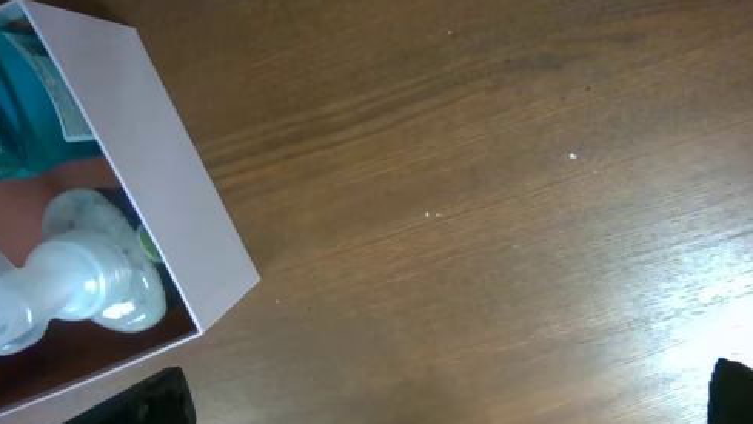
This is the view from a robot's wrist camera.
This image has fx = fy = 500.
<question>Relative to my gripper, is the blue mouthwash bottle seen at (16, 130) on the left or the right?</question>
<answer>Left, judging by the image.</answer>
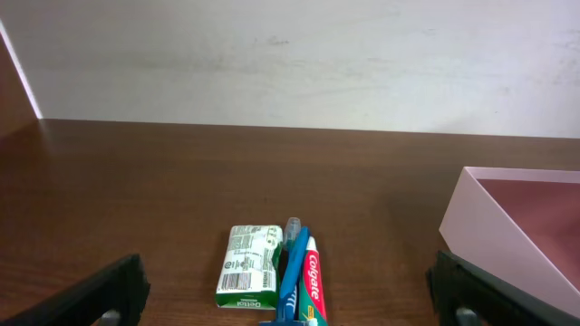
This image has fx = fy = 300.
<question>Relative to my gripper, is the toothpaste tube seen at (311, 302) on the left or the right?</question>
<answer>Right, judging by the image.</answer>
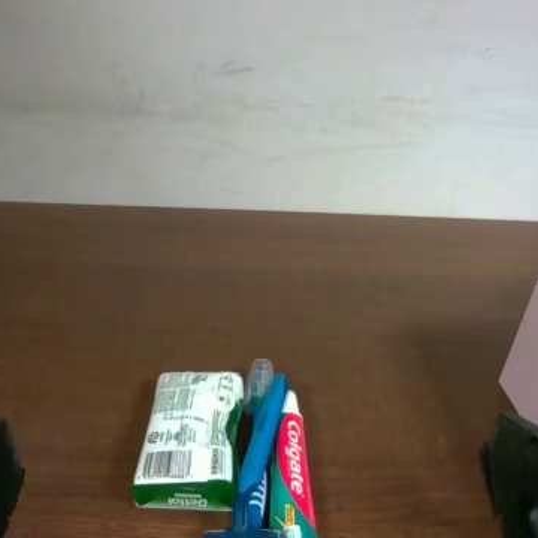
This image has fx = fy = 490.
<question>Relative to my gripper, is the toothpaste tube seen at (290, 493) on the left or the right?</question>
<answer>Right, judging by the image.</answer>
